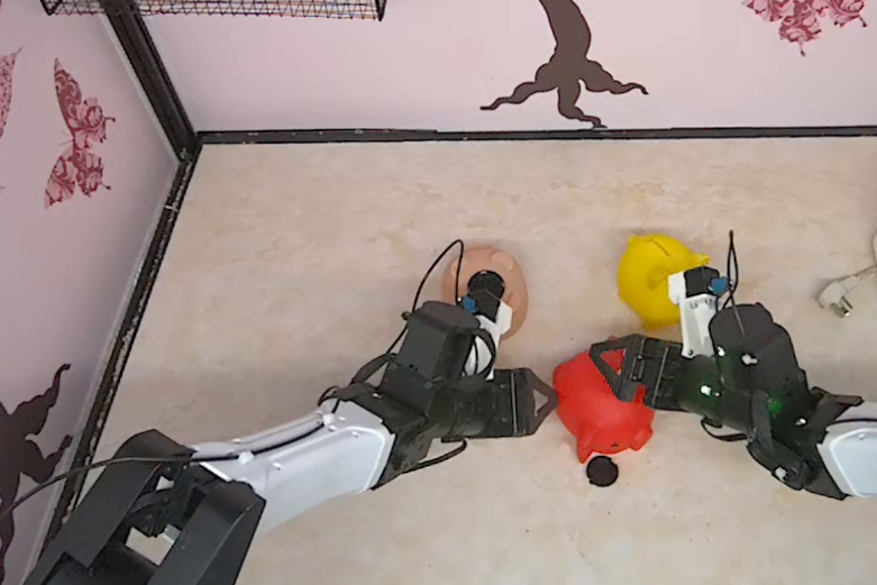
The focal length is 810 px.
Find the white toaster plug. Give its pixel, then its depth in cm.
(836, 295), 102.9 cm
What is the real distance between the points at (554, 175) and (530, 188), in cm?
4.4
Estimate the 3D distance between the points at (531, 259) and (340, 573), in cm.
44.1
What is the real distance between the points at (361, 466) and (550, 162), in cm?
67.2
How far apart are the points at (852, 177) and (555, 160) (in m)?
0.436
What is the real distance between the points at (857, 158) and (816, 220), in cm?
15.9
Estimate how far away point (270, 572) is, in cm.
84.6
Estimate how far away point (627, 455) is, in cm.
89.4
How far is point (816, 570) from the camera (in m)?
0.840
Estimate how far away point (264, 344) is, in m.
1.002
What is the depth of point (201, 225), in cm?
112.3
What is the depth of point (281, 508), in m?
0.536
